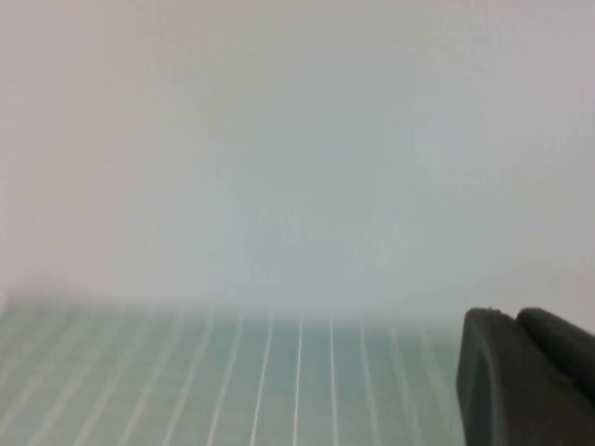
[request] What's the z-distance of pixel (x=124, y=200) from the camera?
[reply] 67.9 centimetres
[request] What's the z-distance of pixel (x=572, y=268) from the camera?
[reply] 66.2 centimetres
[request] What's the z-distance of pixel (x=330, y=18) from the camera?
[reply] 55.8 centimetres
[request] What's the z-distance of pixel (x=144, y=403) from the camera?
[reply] 60.2 centimetres
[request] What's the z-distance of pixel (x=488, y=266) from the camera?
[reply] 67.1 centimetres
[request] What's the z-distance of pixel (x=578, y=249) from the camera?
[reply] 64.9 centimetres
